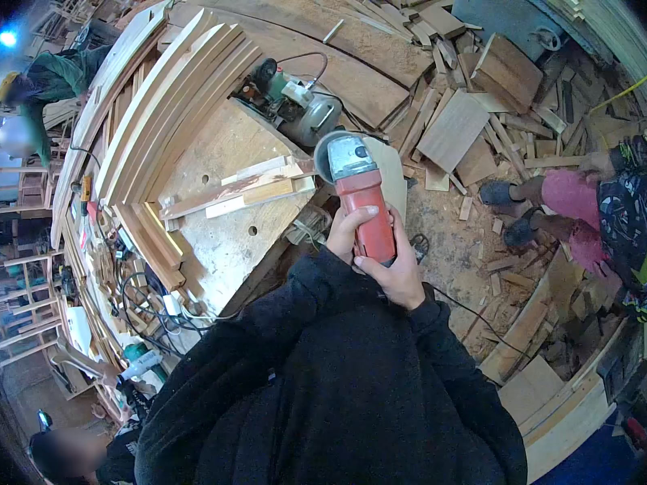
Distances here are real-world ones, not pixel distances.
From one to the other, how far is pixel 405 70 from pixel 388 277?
1161mm

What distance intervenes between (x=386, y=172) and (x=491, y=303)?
875mm

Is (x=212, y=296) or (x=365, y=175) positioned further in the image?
(x=212, y=296)

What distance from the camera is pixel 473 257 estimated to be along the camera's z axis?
1084 millimetres

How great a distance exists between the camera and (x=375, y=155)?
0.936 metres

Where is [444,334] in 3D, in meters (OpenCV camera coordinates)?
(0.192, 0.147, 0.343)

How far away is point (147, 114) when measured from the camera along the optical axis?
0.382 meters

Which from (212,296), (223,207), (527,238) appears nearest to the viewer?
(223,207)

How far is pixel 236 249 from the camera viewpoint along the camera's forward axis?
1.808ft

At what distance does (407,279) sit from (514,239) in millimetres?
1050

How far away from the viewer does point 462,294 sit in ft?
3.663

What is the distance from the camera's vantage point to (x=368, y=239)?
36.7 cm

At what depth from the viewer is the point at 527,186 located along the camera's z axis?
35.21 inches

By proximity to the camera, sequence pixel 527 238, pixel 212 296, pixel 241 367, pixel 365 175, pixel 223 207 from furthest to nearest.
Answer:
1. pixel 527 238
2. pixel 212 296
3. pixel 223 207
4. pixel 365 175
5. pixel 241 367

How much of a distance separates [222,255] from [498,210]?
3.944 feet

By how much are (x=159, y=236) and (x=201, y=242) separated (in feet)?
0.457

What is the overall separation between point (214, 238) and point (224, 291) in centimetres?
13.2

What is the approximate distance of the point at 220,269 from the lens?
57.0cm

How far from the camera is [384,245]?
36.5cm

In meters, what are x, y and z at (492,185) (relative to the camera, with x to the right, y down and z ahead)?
(0.810, -0.276, 0.972)

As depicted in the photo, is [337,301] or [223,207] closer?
[337,301]

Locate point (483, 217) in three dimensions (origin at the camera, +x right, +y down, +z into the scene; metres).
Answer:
(0.791, -0.125, 1.042)

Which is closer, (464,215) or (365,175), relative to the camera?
(365,175)
